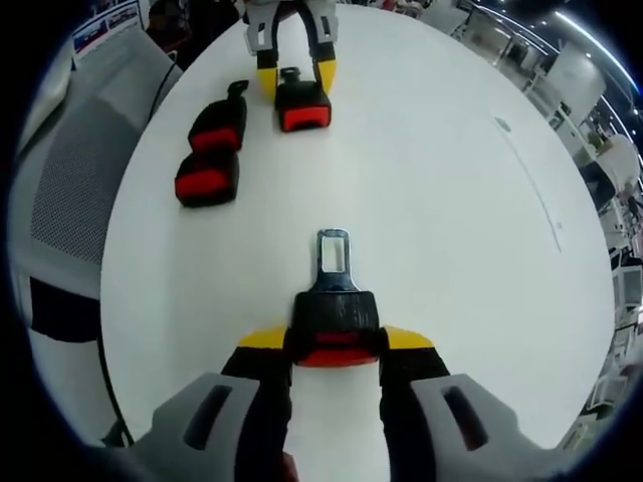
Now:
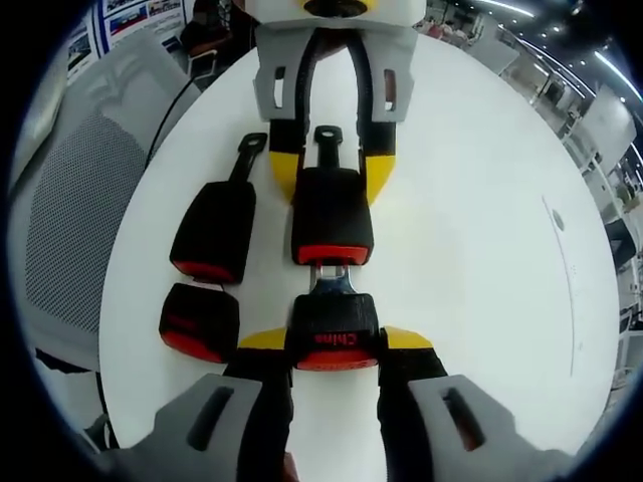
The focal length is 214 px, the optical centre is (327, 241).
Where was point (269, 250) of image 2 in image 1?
[257, 134]
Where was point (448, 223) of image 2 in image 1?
[389, 114]
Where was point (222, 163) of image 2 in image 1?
hidden
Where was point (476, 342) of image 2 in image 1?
[434, 184]
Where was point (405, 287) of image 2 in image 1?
[359, 144]
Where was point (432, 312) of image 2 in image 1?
[385, 159]
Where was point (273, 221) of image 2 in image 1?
[259, 120]
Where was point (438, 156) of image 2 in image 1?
[378, 80]
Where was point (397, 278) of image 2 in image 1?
[352, 139]
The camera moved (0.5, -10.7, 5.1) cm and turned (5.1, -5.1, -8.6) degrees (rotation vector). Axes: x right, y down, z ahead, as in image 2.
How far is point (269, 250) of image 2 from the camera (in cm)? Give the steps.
Match in image 1: (257, 134)
Lens distortion: too large to triangulate
Depth ≈ 15.5 cm
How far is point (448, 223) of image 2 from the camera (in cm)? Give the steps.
Match in image 1: (389, 114)
Lens distortion: too large to triangulate
Depth ≈ 17.7 cm
